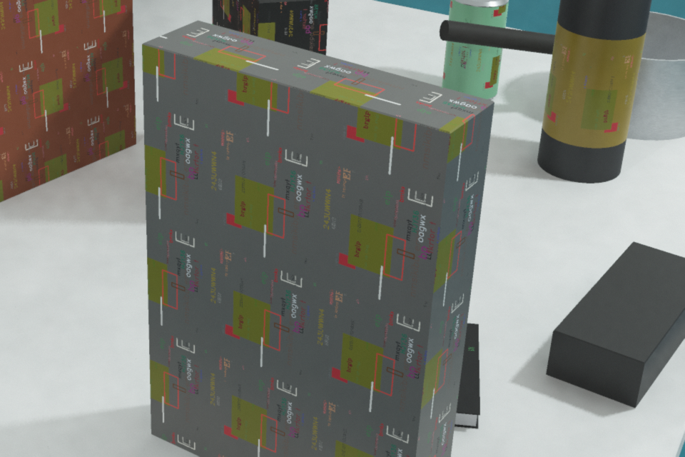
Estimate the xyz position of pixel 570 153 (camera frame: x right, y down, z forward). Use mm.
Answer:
(232, -77, 1258)

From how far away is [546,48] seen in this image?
1.354 meters

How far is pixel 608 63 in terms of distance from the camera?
120.7 centimetres

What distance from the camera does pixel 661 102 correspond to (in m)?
1.351

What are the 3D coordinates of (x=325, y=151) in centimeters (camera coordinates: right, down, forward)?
(-0.9, -4.3, 69.1)

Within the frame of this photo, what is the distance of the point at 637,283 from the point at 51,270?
0.494 m

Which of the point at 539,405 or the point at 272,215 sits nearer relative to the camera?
the point at 272,215

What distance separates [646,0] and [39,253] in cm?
61.9

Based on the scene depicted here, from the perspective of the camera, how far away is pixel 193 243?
2.545ft

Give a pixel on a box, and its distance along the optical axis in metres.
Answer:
[305, 248], 0.728 metres

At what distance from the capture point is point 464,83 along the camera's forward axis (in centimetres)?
142.7

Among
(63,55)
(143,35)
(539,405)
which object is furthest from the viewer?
(143,35)

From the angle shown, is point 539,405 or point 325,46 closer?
point 539,405

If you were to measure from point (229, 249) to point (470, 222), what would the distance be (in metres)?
0.154

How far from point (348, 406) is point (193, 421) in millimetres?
137

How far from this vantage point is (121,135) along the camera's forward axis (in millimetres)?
1268

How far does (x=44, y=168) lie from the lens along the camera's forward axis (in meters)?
1.195

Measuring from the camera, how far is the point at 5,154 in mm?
1148
